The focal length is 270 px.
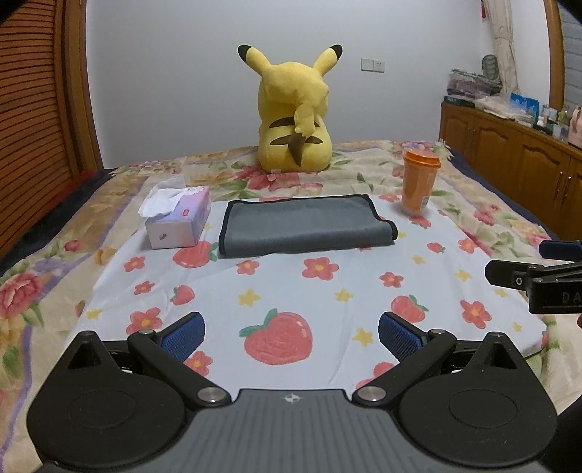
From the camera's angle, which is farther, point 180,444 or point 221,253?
point 221,253

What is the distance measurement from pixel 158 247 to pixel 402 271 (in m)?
0.411

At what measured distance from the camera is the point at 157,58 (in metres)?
1.231

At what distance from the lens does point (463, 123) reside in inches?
55.52

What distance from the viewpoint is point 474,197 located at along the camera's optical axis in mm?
685

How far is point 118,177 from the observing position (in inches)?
30.09

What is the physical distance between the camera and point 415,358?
75mm

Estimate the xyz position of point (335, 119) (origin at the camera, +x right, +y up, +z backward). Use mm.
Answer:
(272, 887, -1641)

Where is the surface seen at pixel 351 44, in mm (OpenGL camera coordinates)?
(372, 1339, -1343)

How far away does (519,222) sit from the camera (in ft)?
1.825

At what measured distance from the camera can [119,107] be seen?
135.9 cm

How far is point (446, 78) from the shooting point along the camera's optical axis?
145.9 centimetres

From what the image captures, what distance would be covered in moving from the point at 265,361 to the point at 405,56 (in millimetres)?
2003

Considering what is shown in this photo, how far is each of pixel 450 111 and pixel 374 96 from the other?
0.581m

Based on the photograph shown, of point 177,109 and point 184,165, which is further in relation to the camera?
point 177,109

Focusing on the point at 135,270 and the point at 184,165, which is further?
the point at 184,165

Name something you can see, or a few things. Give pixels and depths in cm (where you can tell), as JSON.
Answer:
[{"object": "slatted wardrobe", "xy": [33, 127]}, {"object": "grey towel", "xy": [306, 226], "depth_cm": 46.7}, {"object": "wooden cabinet", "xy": [509, 153], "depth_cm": 107.2}, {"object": "tissue box", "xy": [180, 222], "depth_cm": 42.0}, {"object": "white strawberry-print cloth", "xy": [291, 291], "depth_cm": 35.6}, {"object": "yellow Pikachu plush", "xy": [295, 120], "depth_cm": 69.5}]

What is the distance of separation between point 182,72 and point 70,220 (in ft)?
4.363
